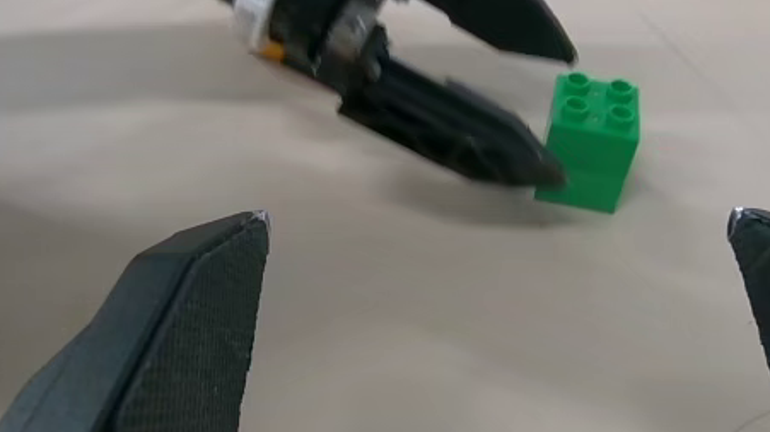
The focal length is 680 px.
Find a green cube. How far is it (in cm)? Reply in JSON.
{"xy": [593, 137], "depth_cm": 23.4}
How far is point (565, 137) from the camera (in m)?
0.236
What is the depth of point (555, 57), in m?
0.274
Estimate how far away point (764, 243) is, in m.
0.095
